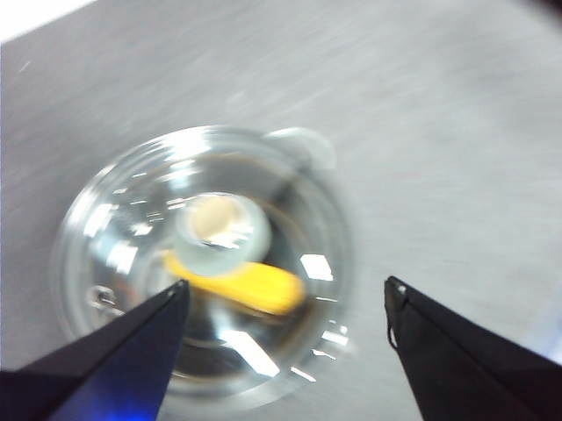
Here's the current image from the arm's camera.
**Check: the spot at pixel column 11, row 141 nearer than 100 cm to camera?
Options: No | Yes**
Yes

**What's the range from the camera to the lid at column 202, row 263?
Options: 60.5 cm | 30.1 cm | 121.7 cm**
30.1 cm

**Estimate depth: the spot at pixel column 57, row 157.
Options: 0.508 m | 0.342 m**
0.508 m

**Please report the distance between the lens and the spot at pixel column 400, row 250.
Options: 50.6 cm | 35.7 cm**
50.6 cm

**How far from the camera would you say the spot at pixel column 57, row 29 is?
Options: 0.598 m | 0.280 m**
0.598 m

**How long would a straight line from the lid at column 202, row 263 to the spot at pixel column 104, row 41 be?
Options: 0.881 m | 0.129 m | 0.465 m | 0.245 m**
0.465 m

